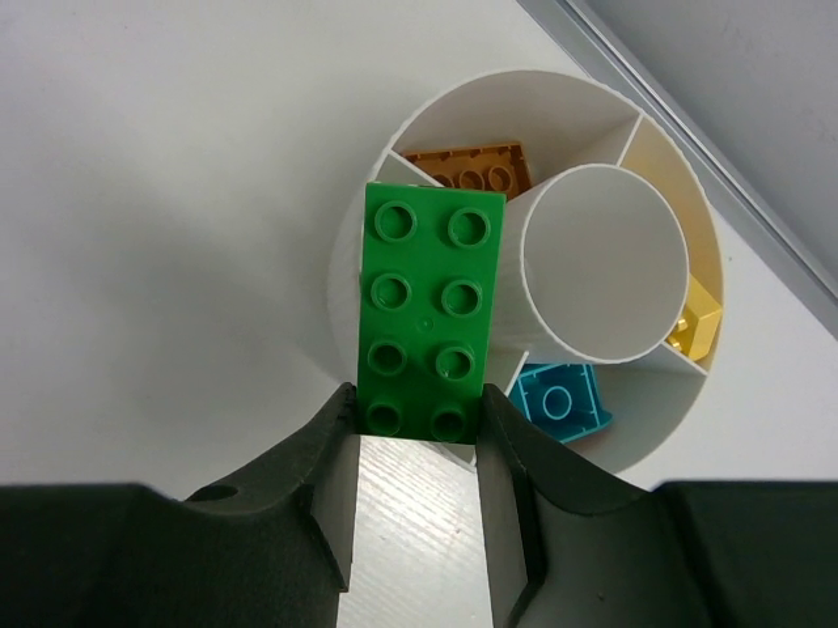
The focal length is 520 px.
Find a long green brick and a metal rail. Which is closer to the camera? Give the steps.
Long green brick: pixel (430, 314), depth ≈ 12.8 cm
Metal rail: pixel (681, 131), depth ≈ 35.2 cm
Depths: 12.8 < 35.2
Answer: long green brick
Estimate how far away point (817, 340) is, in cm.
35.5
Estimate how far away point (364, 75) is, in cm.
26.1
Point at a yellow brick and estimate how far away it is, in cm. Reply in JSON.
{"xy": [694, 327], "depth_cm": 18.4}
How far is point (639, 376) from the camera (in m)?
0.22
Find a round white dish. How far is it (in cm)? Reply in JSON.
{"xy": [393, 170], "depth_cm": 16.8}
